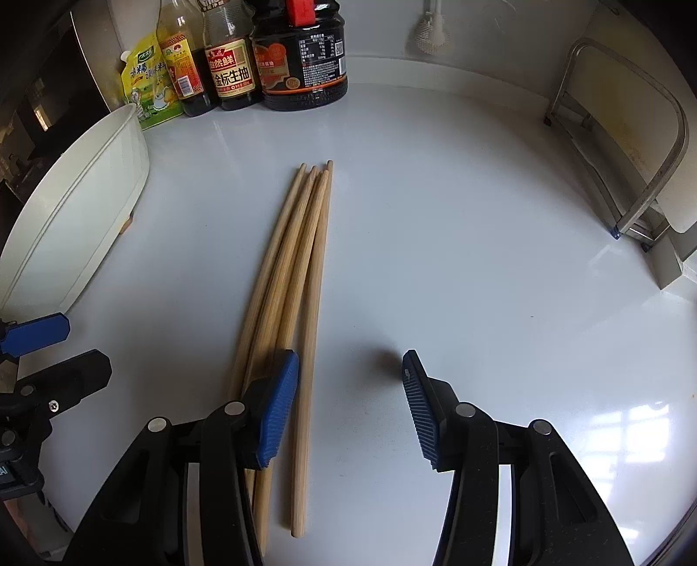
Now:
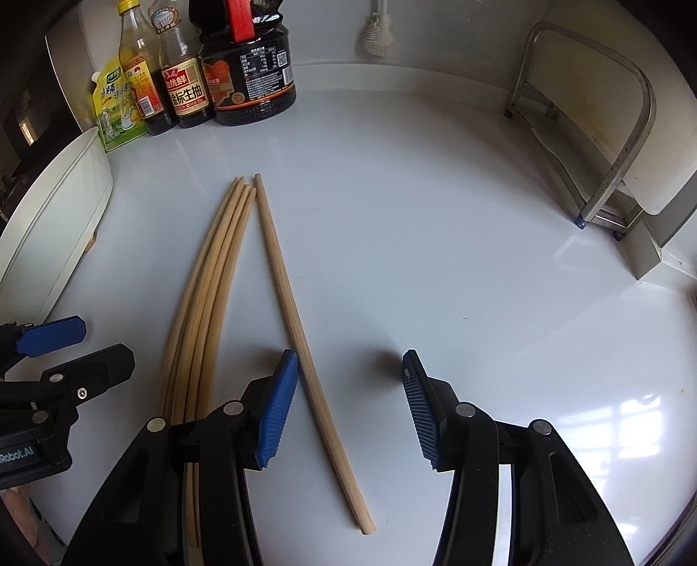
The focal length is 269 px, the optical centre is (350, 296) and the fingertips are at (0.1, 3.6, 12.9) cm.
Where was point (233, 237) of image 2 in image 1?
[287, 227]
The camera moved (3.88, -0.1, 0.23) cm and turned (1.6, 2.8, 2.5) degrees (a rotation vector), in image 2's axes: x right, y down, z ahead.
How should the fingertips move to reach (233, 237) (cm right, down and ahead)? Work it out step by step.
In image 1: (287, 227)
Lens distortion: too large to triangulate
Estimated depth ~ 15.6 cm
Right of the camera ~ -7.4 cm
Down from the camera ~ -3.8 cm
From the fingertips = (right, down, depth) - fingertips = (-7.4, -3.8, 15.6) - (0.1, 3.6, 12.9) = (-7.5, -7.4, 2.7) cm
Between the fingers? no
